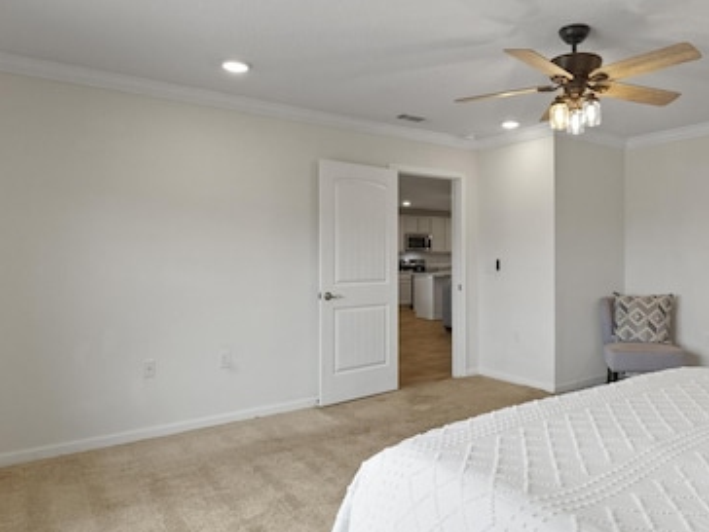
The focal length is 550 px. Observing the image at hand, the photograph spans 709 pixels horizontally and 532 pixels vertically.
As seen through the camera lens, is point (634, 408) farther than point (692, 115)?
No

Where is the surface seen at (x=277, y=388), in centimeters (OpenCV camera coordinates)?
(-54, 93, 437)

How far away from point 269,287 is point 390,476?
287 cm

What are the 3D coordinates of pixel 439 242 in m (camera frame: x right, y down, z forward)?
(1.99, -0.54, 12.24)

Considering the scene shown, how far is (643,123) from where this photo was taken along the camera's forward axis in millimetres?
4327

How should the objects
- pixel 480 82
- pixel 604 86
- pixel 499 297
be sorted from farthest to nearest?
pixel 499 297 → pixel 480 82 → pixel 604 86

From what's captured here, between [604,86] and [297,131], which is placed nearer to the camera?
[604,86]

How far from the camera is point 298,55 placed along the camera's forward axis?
318 cm

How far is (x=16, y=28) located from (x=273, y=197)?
180 cm

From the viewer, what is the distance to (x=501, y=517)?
1.22m

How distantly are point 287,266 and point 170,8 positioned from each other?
2116mm

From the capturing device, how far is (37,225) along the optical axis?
3.62m

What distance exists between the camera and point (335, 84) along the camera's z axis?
3677 millimetres

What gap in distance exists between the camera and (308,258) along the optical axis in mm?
4488

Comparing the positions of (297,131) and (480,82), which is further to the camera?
(297,131)

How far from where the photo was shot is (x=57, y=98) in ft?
12.0

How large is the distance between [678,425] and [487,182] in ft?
12.4

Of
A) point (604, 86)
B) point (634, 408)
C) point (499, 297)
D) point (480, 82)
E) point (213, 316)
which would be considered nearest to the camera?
point (634, 408)

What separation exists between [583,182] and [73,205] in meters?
3.92

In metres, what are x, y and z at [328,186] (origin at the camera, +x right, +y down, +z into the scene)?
(-0.18, -0.65, 4.46)

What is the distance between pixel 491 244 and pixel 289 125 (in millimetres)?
2177

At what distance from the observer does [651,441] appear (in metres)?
1.54

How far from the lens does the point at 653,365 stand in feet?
13.6
